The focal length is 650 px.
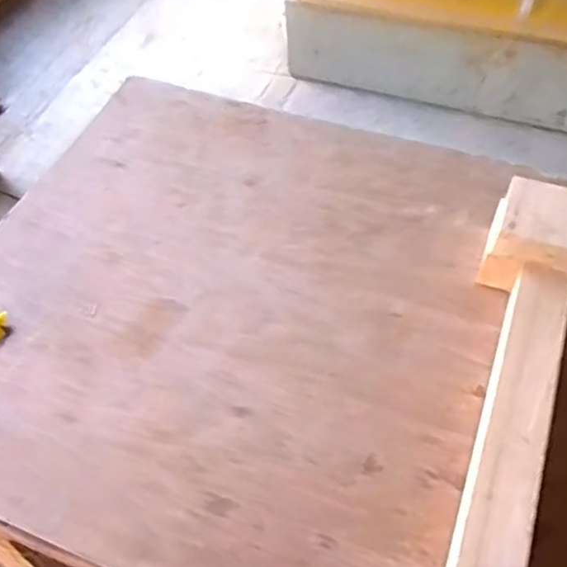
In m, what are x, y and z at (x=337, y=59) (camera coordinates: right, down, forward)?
(0.194, -0.799, 2.333)

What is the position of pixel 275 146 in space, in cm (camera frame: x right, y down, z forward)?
(-1.5, -24.1, 114.5)

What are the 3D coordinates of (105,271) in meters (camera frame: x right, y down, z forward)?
(-0.271, -0.019, 0.986)

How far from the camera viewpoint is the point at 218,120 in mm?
1195

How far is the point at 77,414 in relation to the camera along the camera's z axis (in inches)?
32.30

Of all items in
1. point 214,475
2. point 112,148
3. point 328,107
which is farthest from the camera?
point 328,107

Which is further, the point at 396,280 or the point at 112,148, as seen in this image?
the point at 112,148

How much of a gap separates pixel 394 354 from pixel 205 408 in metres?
0.26

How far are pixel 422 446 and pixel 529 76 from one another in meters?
1.75

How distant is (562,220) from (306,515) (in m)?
0.49

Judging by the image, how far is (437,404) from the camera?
825mm

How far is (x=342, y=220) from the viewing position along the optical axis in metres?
1.02

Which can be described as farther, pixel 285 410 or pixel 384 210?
pixel 384 210

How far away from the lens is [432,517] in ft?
2.43

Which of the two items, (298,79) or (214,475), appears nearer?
(214,475)

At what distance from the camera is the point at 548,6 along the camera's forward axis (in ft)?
6.57

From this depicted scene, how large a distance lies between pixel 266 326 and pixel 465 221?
0.36 metres

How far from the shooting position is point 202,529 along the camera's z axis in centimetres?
72.8

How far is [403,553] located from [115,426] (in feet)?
1.23

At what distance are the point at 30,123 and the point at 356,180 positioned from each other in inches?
78.46

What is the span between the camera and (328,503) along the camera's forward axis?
0.75 meters

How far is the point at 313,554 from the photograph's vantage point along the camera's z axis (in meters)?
0.72

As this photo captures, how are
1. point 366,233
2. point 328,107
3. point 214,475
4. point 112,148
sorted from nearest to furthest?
point 214,475
point 366,233
point 112,148
point 328,107
